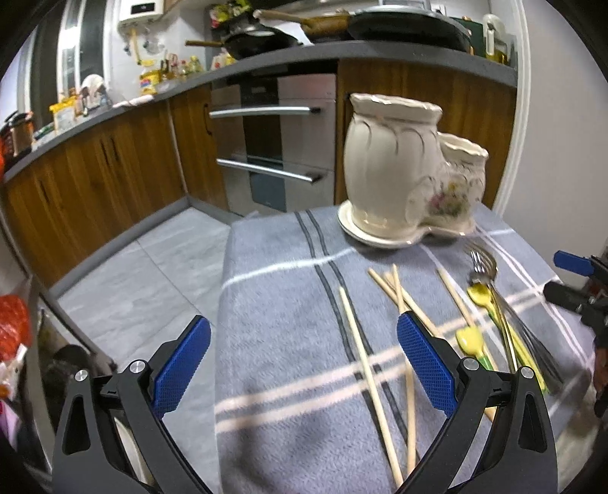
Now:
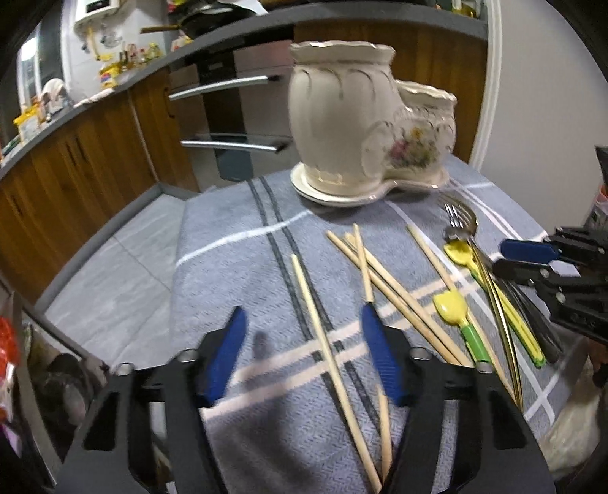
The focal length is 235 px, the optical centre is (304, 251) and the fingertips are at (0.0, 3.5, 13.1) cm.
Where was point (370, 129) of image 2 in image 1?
[417, 182]
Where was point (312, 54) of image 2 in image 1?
[372, 109]
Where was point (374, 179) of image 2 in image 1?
[412, 225]
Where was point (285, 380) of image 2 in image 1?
[330, 394]
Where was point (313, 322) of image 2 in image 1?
[356, 347]
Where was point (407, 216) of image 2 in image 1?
[437, 259]
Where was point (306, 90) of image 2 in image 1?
[365, 141]
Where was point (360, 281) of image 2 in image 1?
[396, 315]
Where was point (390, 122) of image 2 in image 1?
[433, 177]
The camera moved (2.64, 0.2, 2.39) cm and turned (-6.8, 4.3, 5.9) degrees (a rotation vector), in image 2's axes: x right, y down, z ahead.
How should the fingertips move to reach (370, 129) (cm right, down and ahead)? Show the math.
Same point in image 1: (417, 182)
Lens distortion: too large to triangulate
Estimated depth ≈ 15.1 cm
Right of the camera ≈ 4.9 cm
Down from the camera ≈ -9.0 cm
Offset = (right, down, depth) - fingertips = (4.9, -9.0, 15.1) - (0.0, 3.5, 13.1) = (4.9, -12.5, 2.0) cm
Between the fingers? no
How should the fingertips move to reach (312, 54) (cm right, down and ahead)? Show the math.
Same point in image 1: (372, 109)
Lens distortion: too large to triangulate
Estimated depth ≈ 12.2 cm
Right of the camera ≈ 0.6 cm
Down from the camera ≈ -13.8 cm
Offset = (right, down, depth) - fingertips = (0.6, -13.8, 12.2) - (0.0, 3.5, 13.1) = (0.6, -17.3, -0.9) cm
Between the fingers? no
